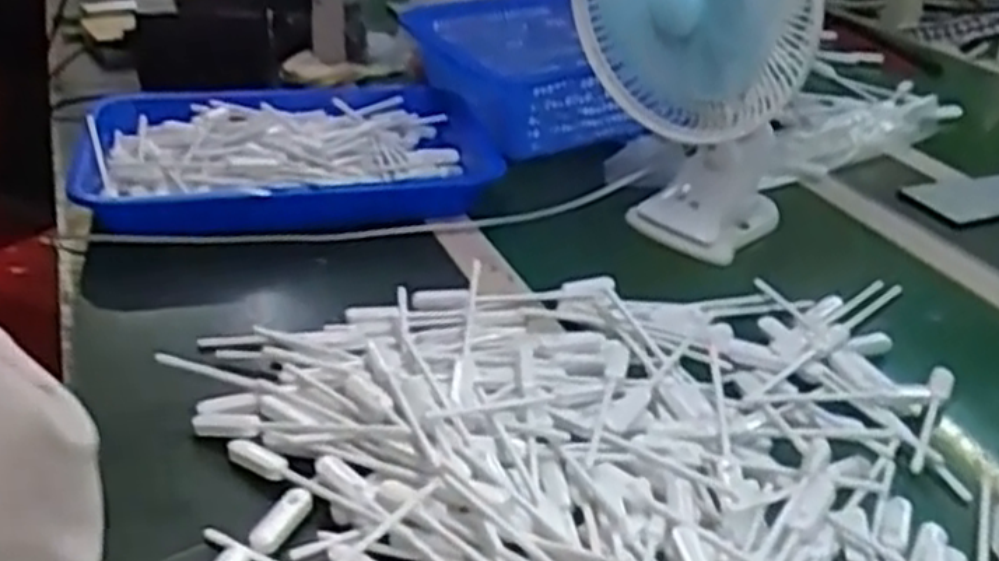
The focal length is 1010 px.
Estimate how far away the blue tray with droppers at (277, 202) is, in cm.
98.7
